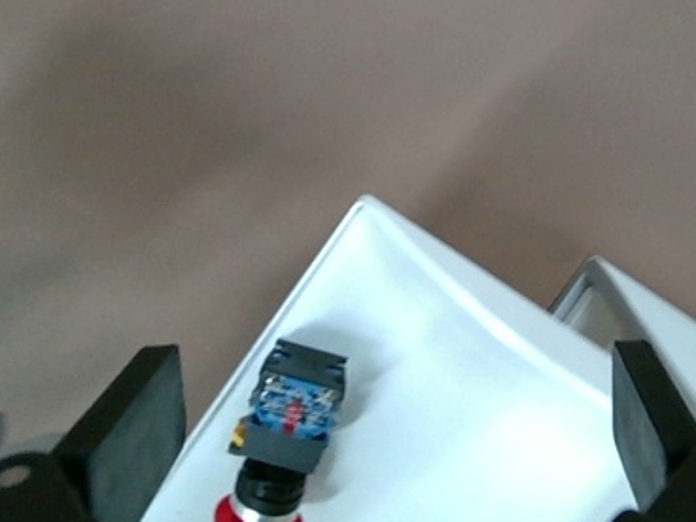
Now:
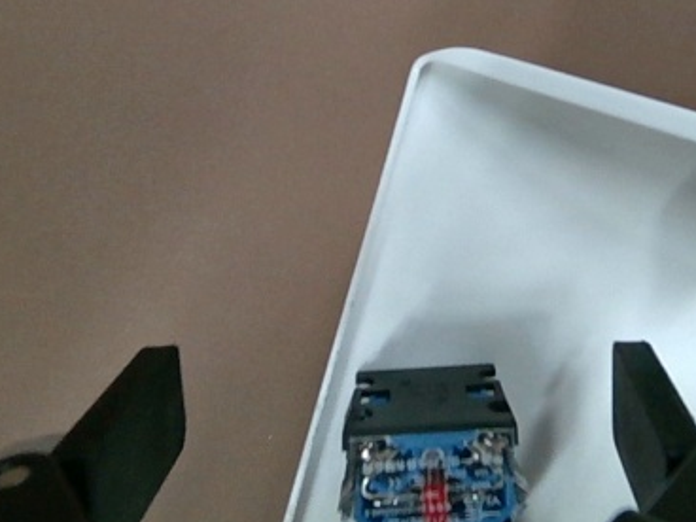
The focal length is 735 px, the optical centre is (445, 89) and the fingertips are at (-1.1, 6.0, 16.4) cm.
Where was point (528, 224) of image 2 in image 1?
[389, 292]
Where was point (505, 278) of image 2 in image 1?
[370, 318]
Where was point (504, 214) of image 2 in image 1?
[379, 283]
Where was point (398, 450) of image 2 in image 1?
[285, 384]
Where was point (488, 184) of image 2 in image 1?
[377, 274]
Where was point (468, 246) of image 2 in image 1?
[356, 296]
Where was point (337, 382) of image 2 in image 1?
[265, 342]
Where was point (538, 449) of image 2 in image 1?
[358, 403]
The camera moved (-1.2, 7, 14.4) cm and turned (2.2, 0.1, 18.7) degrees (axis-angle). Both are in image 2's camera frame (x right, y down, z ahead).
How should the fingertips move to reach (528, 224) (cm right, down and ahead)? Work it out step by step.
Same point in image 1: (389, 292)
Lens distortion: small
Without the rotation = (389, 292) rotated by (-2.2, -0.1, -18.7) degrees = (461, 330)
Parallax in y = 330 - 224 = 106 px
Pixels from centre = 330 - 89 = 241 px
Depth = (focal length * move down - pixels from centre * move ahead) / parallax = (735 * 7 - 241 * 14.4) / 106 = (5145 - 3470.4) / 106 = 1674.6 / 106 = 15.8 cm
Right of the camera = (x - centre x) * depth / focal length = (528 - 445) * 15.8 / 735 = 1.8 cm
Down from the camera = (y - centre y) * depth / focal length = (224 - 89) * 15.8 / 735 = 2.9 cm
From the fingertips = (right, down, depth) - fingertips = (1.8, 2.9, 15.8) - (-1.1, 6.0, 16.4) = (2.9, -3.1, -0.6) cm
Would the fingertips close on that exact spot? no
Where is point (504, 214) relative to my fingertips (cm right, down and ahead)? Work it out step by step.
Same point in image 1: (379, 283)
Lens distortion: small
Without the rotation = (379, 283) rotated by (-2.2, -0.1, -18.7) degrees = (448, 324)
Parallax in y = 324 - 214 = 110 px
Pixels from centre = 324 - 89 = 235 px
Depth = (focal length * move down - pixels from centre * move ahead) / parallax = (735 * 7 - 235 * 14.4) / 110 = (5145 - 3384) / 110 = 1761 / 110 = 16.0 cm
Right of the camera = (x - centre x) * depth / focal length = (504 - 445) * 16.0 / 735 = 1.3 cm
Down from the camera = (y - centre y) * depth / focal length = (214 - 89) * 16.0 / 735 = 2.7 cm
From the fingertips = (right, down, depth) - fingertips = (1.3, 2.7, 16.0) - (-1.1, 6.0, 16.4) = (2.4, -3.3, -0.4) cm
Would the fingertips close on that exact spot? no
